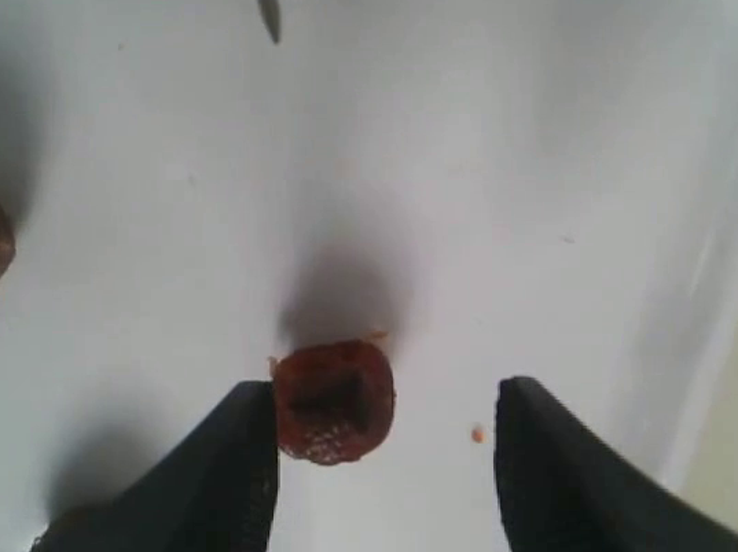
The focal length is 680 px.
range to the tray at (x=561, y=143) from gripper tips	2.8 inches.
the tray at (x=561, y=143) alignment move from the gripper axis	Right by 1.5 inches, up by 1.7 inches.
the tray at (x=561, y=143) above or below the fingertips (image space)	Above.
